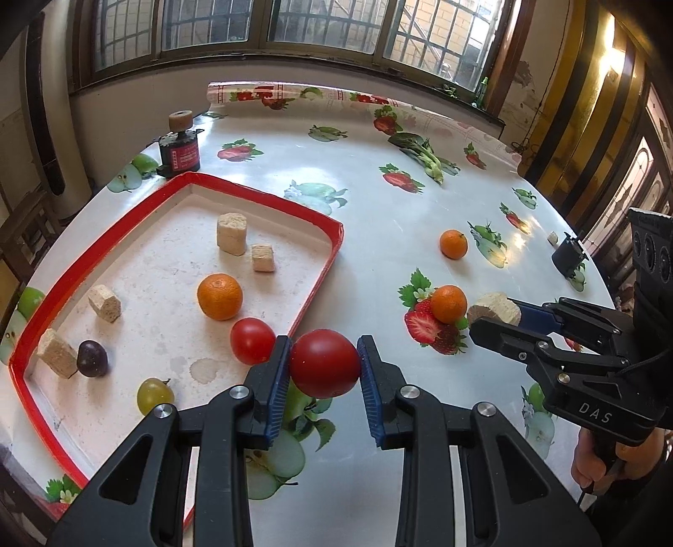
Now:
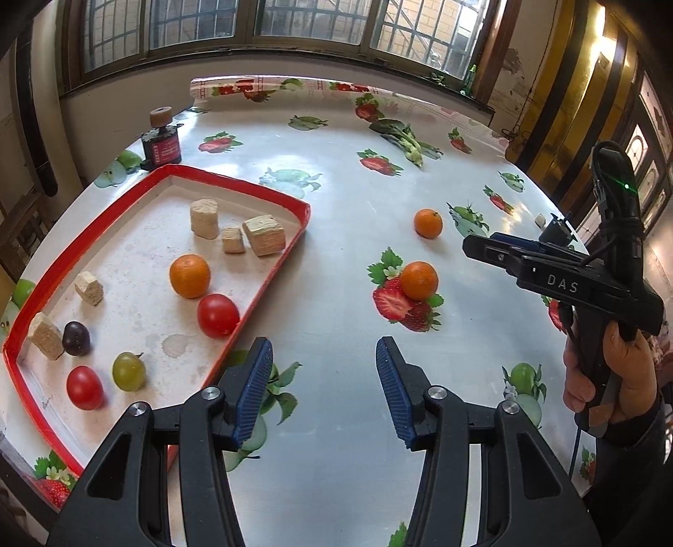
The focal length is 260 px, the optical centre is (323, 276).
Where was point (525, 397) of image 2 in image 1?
[540, 415]
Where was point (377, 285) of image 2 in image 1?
[408, 308]
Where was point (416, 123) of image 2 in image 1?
[433, 137]
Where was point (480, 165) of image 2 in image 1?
[495, 181]
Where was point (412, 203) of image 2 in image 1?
[435, 222]
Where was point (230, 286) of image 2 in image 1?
[262, 308]
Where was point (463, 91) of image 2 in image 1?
[474, 104]
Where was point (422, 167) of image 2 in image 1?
[442, 184]
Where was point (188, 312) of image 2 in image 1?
[217, 334]
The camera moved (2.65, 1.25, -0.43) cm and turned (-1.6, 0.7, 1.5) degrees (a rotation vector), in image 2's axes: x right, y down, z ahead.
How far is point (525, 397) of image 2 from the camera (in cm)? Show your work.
Match in image 1: (540, 415)
Lens distortion: too large to triangulate
Depth by eye: about 17.9 cm
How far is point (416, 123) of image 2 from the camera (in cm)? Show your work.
Match in image 1: (433, 137)
Lens distortion: too large to triangulate
Depth by eye: about 55.2 cm
